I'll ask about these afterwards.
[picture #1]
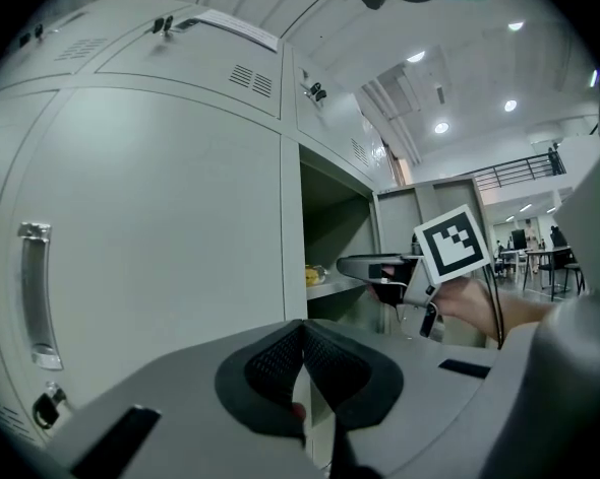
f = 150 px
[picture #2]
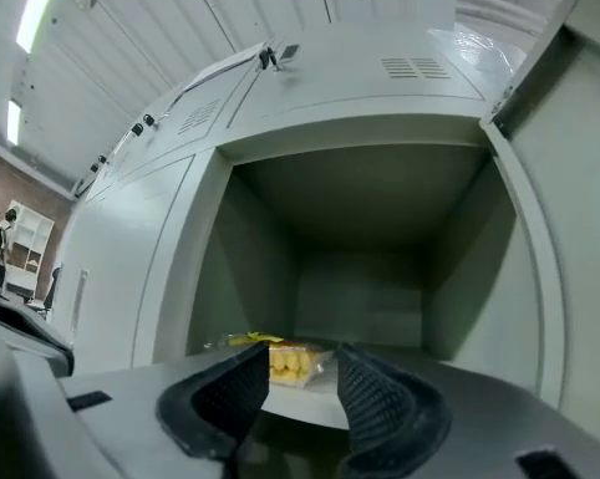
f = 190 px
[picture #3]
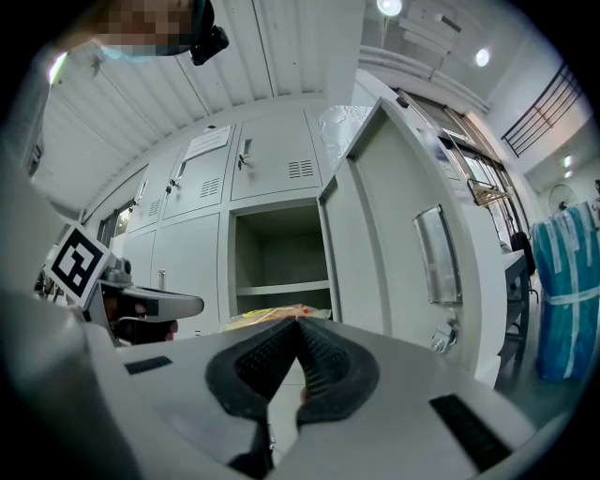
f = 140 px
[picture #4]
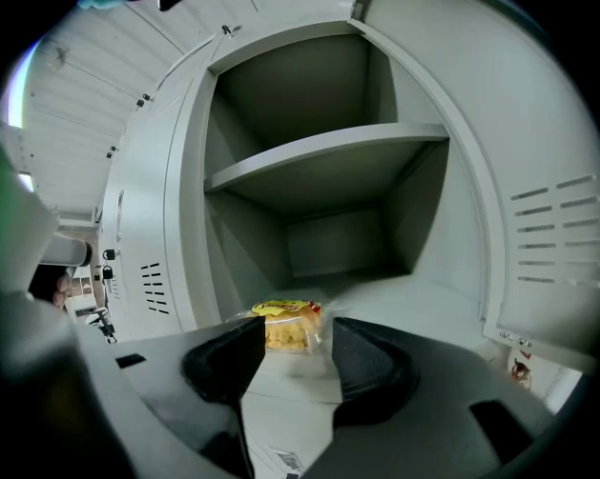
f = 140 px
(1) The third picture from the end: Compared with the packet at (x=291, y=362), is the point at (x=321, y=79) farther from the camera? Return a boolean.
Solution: True
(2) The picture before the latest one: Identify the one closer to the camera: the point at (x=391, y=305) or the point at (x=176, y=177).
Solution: The point at (x=391, y=305)
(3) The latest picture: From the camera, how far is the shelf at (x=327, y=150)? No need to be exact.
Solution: 13 cm
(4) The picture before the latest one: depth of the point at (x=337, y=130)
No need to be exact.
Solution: 47 cm
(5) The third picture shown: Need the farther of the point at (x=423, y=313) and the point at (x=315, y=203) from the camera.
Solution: The point at (x=315, y=203)
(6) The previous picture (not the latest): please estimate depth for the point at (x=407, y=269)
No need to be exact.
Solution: 13 cm
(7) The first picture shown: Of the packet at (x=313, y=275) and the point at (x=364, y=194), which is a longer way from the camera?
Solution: The point at (x=364, y=194)
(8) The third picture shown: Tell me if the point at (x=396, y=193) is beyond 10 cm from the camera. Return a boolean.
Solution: True
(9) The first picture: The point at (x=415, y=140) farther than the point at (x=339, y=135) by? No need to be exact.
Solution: 373 cm
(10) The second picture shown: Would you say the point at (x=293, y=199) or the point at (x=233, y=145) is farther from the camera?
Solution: The point at (x=293, y=199)
